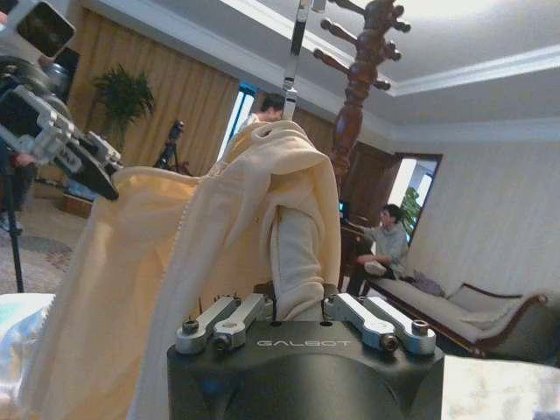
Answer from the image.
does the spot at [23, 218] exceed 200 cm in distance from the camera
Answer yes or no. Yes.
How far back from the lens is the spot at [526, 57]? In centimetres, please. Around 269.9 cm.
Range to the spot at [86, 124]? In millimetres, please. Around 4309 mm.
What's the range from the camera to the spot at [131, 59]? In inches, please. Around 173.4 in.
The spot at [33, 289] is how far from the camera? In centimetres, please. Around 188.4 cm.
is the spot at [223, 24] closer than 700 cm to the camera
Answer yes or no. Yes.
